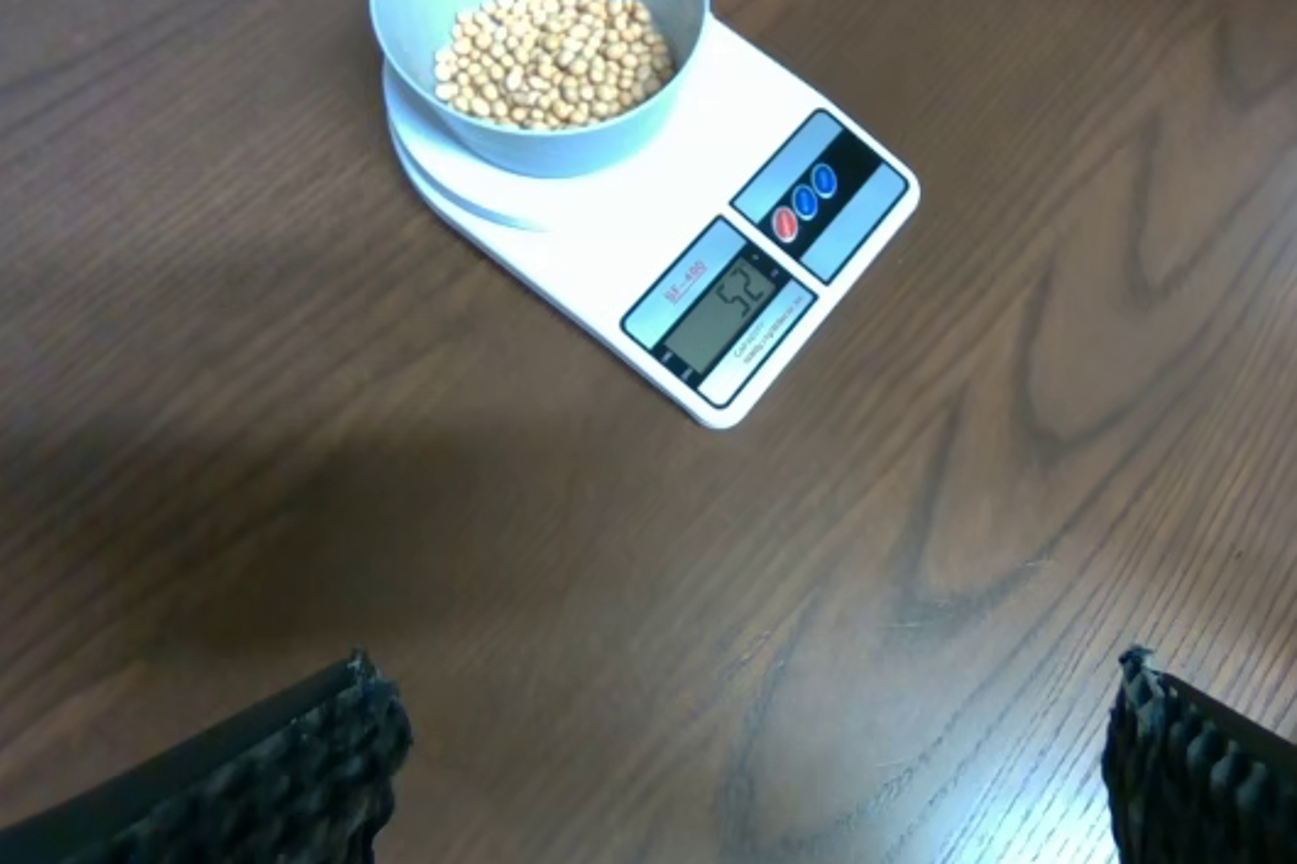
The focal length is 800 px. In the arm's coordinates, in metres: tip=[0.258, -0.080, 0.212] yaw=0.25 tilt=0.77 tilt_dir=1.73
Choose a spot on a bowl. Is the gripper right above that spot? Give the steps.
Bowl: at (524, 155)
Spot straight below the gripper: (703, 696)
Error right in the image ~ -0.072 m
Error up in the image ~ 0.187 m
Image right, in the arm's axes = (cos(yaw), sin(yaw)) = (cos(0.25), sin(0.25)) = (0.969, 0.247)
Image up, in the arm's axes = (-sin(yaw), cos(yaw)) = (-0.247, 0.969)
Move = error right * image right + error up * image up = -0.072 * (0.969, 0.247) + 0.187 * (-0.247, 0.969) = (-0.116, 0.163) m
Target = tip + move = (0.258, -0.080) + (-0.116, 0.163) = (0.142, 0.083) m
Distance to move = sqrt((-0.116)**2 + 0.163**2) = 0.200 m
Lined up (within 0.02 m)? 0.200 >= 0.02, so no
